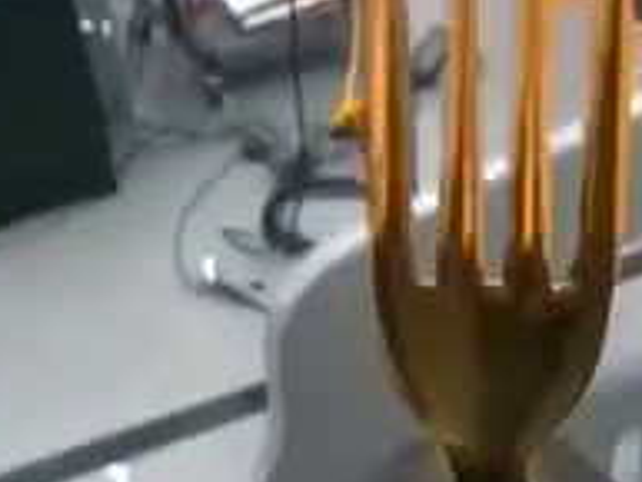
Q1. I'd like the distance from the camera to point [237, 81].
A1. 273.8 cm

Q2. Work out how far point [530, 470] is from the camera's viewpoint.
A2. 9.5 cm

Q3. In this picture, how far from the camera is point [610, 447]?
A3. 16.8 cm

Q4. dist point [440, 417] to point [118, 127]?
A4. 243.6 cm

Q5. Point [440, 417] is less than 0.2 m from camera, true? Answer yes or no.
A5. yes

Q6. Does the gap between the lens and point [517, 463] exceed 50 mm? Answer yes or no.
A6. yes

